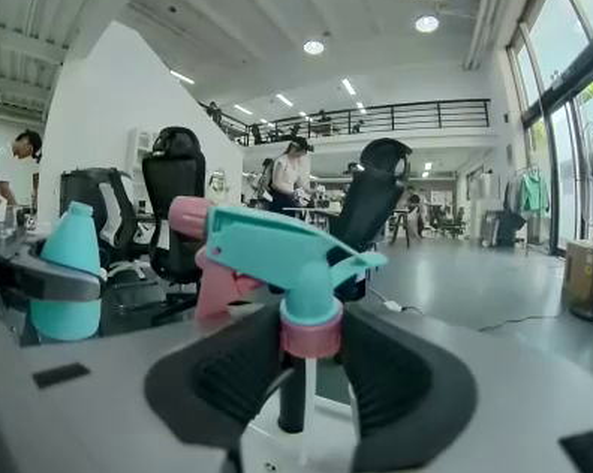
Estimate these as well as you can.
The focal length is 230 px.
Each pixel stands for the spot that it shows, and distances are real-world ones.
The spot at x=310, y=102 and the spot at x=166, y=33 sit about 4.37 meters from each other.
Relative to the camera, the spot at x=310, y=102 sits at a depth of 5.94 meters.
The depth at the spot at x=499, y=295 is 1.71 meters.
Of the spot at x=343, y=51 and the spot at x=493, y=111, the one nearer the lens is the spot at x=493, y=111.
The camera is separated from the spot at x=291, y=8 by 3.50 meters.
